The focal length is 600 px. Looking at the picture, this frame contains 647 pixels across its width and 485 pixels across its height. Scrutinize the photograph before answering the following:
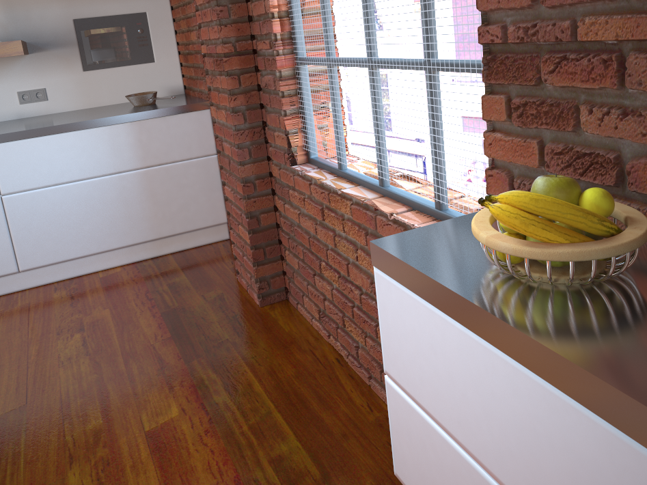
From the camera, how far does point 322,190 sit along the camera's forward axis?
2.14m

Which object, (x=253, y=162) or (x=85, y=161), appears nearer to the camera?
(x=253, y=162)

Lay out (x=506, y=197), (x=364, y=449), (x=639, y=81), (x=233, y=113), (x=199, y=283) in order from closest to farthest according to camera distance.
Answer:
(x=506, y=197)
(x=639, y=81)
(x=364, y=449)
(x=233, y=113)
(x=199, y=283)

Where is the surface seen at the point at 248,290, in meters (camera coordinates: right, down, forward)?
(-0.37, 0.23, 2.99)

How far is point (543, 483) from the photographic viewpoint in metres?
0.77

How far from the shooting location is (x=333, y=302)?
2.35 m

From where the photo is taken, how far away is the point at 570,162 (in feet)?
3.39

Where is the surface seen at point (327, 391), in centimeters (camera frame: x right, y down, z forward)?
(1, 51, 217)

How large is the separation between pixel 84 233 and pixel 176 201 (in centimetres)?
53

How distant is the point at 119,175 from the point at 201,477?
200 cm

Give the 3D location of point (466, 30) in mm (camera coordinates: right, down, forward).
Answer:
(1428, -2106, 5781)

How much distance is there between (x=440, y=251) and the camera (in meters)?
0.98

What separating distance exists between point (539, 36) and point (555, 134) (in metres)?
0.18

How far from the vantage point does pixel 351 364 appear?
7.53ft

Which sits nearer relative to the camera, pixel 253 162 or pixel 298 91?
pixel 298 91

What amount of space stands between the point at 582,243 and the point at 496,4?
55 centimetres

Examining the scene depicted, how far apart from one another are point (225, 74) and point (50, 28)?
184cm

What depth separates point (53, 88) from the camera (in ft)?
12.2

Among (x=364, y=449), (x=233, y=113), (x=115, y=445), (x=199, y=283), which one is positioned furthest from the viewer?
(x=199, y=283)

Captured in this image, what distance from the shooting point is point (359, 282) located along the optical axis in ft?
6.66

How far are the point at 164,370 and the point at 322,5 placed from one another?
4.94 ft

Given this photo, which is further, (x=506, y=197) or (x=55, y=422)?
(x=55, y=422)

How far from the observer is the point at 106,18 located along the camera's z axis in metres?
3.72
